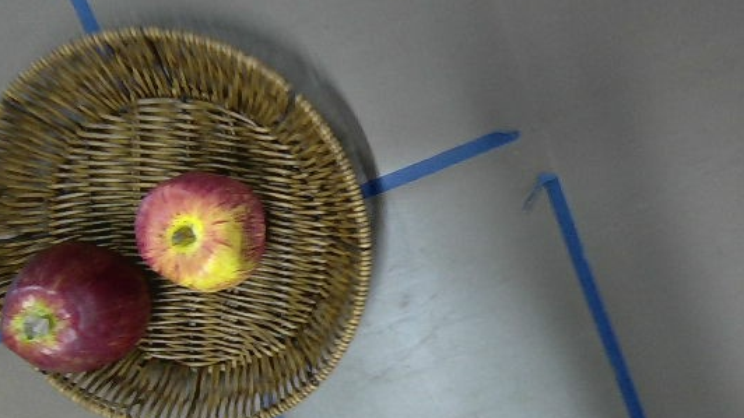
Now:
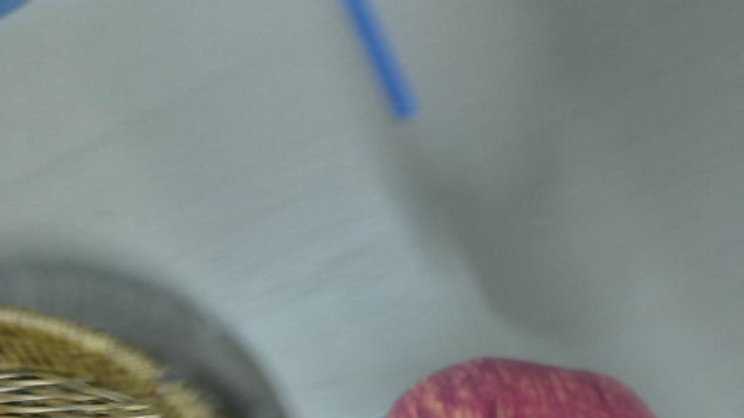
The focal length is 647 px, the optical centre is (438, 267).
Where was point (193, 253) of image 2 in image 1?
[307, 22]
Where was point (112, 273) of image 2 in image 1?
[248, 33]
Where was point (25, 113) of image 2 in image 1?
out of view
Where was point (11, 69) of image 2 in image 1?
out of view
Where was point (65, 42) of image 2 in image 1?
out of view
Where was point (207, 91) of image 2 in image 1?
out of view
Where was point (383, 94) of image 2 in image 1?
out of view
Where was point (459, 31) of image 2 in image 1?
out of view
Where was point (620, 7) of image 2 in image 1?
out of view
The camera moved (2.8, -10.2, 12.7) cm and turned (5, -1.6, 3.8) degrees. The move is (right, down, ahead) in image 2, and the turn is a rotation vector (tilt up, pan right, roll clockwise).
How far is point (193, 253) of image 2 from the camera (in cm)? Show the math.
Match in image 1: (307, 22)
Lens distortion: small
Corrected for the turn = (307, 22) rotated by (-5, 1.6, -3.8) degrees = (316, 94)
Parallax in y = 94 − 253 = -159 px
Pixels from centre = 94 − 267 = -173 px
Depth = (focal length × move down − pixels from centre × move ahead) / parallax = (647 × (-10.2) − (-173) × 12.7) / (-159) = (-6599.4 − (-2197.1)) / (-159) = -4402.3 / (-159) = 27.7 cm
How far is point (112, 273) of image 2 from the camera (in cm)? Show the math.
Match in image 1: (248, 33)
Lens distortion: small
Corrected for the turn = (248, 33) rotated by (-5, 1.6, -3.8) degrees = (259, 108)
Parallax in y = 108 − 273 = -165 px
Pixels from centre = 108 − 267 = -159 px
Depth = (focal length × move down − pixels from centre × move ahead) / parallax = (647 × (-10.2) − (-159) × 12.7) / (-165) = (-6599.4 − (-2019.3)) / (-165) = -4580.1 / (-165) = 27.8 cm
